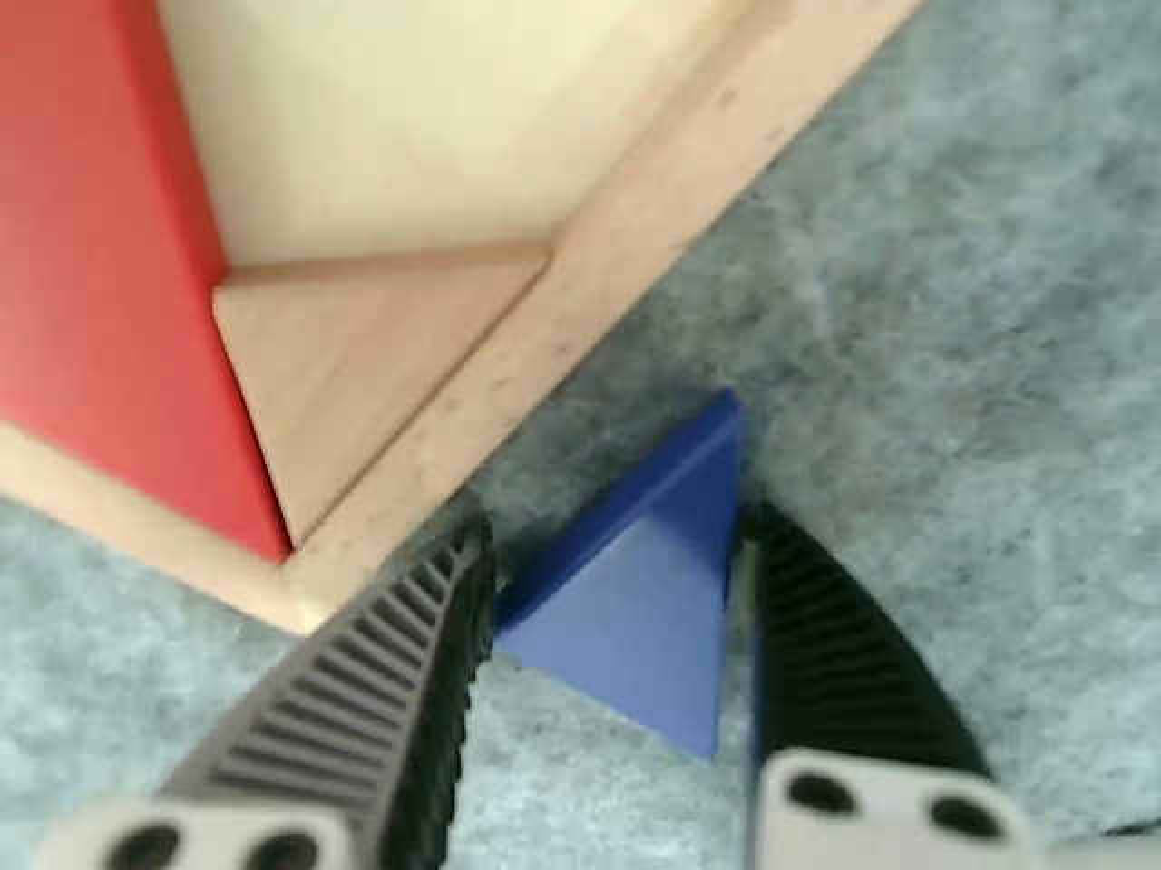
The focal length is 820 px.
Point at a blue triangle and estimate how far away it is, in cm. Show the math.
Pixel: (619, 608)
Endpoints: (538, 558), (728, 575)
Span in pixels = √((728 - 538)² + (575 - 558)²) = 191 px
Physical span ≈ 2.6 cm
Depth = focal length × physical span / span in pixels = 820 × 2.6 / 191 = 11.2 cm
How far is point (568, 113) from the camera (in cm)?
8.4
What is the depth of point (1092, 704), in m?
0.149
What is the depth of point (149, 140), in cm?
7.5
